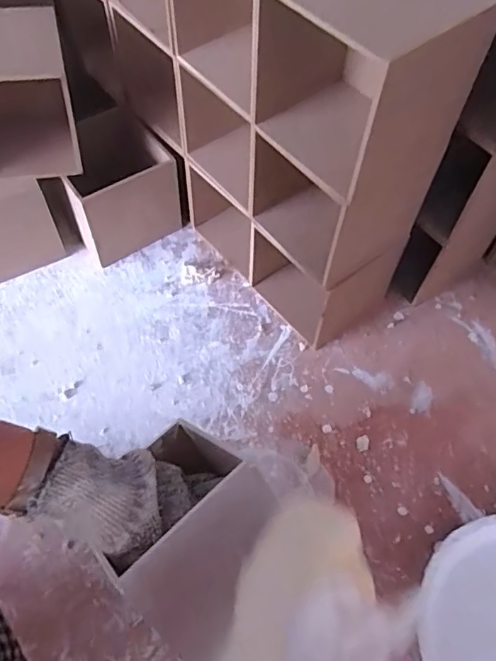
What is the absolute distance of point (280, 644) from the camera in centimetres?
25.1

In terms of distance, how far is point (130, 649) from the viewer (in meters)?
0.422

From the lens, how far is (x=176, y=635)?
0.314 m

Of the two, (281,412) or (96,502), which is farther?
(281,412)

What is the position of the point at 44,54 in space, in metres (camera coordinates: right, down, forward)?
(-0.206, -0.280, 0.533)

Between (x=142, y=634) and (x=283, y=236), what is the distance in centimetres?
37.3

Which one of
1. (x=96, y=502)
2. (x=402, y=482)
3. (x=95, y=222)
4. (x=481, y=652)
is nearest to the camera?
(x=96, y=502)

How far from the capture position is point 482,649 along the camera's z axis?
0.392 metres

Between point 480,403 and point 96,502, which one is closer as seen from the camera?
point 96,502

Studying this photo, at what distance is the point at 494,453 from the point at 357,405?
0.138m

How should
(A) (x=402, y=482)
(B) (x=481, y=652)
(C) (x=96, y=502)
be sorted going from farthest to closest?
(A) (x=402, y=482) > (B) (x=481, y=652) > (C) (x=96, y=502)

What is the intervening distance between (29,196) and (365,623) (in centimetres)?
47.6

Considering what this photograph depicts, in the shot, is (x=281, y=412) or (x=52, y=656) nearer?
(x=52, y=656)

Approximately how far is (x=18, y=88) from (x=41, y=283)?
202 millimetres

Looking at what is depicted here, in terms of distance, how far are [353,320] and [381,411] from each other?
0.335ft

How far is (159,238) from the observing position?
0.634 metres

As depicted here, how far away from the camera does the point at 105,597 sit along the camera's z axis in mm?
433

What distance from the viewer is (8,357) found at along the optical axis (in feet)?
1.813

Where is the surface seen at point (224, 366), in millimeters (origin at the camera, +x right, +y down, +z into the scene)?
(-25, 38, 555)

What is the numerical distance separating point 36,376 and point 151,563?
11.44 inches

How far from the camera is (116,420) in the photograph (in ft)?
1.709

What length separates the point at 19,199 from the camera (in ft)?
1.723

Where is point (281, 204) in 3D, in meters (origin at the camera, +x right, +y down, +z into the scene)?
(0.033, -0.122, 0.509)
